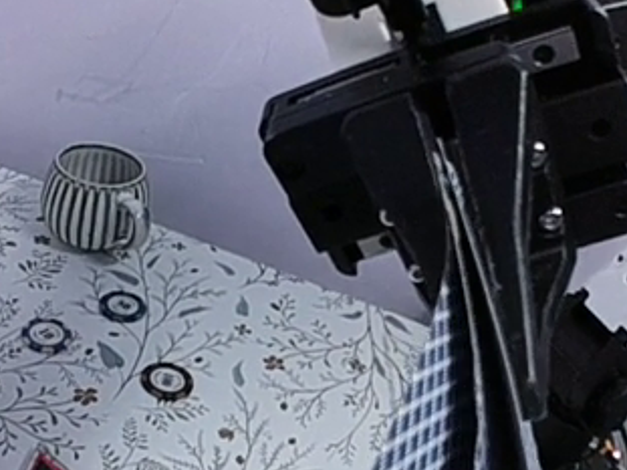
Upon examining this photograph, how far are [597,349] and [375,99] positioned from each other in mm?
358

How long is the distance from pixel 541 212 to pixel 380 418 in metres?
0.396

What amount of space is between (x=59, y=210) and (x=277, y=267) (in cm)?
26.1

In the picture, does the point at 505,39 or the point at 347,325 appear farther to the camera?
the point at 347,325

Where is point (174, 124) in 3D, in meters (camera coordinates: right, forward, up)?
(-0.148, 0.720, 0.119)

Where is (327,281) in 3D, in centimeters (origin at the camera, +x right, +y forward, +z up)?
(1.5, 74.7, -5.0)

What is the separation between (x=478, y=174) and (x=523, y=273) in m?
0.025

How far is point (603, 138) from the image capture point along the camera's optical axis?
17.8cm

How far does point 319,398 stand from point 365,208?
14.41 inches

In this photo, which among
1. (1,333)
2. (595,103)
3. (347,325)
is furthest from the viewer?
(347,325)

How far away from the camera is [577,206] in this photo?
0.184 meters

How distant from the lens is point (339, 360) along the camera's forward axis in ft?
1.932

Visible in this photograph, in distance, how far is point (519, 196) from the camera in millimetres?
139

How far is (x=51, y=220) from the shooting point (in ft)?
1.965

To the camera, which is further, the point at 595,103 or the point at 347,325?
the point at 347,325

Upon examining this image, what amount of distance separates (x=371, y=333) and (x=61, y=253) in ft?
0.979

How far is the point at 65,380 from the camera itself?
46.6cm

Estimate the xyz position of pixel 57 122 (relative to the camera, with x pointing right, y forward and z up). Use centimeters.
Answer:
(-29.2, 74.7, 13.3)

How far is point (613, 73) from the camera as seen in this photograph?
170mm

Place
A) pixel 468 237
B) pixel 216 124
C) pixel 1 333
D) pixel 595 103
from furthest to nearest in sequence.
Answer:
pixel 216 124 > pixel 1 333 > pixel 595 103 > pixel 468 237

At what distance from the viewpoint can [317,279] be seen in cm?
75.5

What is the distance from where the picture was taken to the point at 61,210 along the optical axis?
589 millimetres

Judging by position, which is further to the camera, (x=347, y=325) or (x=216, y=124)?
(x=216, y=124)
